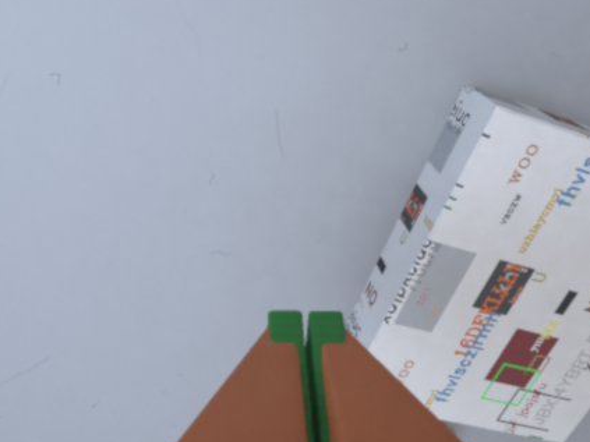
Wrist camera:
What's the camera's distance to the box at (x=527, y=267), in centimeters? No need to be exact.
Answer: approximately 20 cm
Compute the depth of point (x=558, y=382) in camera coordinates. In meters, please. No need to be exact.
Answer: approximately 0.22 m
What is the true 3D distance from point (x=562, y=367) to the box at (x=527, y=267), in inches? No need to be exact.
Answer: approximately 2 in
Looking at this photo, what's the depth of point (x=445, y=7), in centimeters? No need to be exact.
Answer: approximately 18 cm
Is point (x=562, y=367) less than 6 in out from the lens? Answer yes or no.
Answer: no
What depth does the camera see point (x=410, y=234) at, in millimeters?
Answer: approximately 197 mm
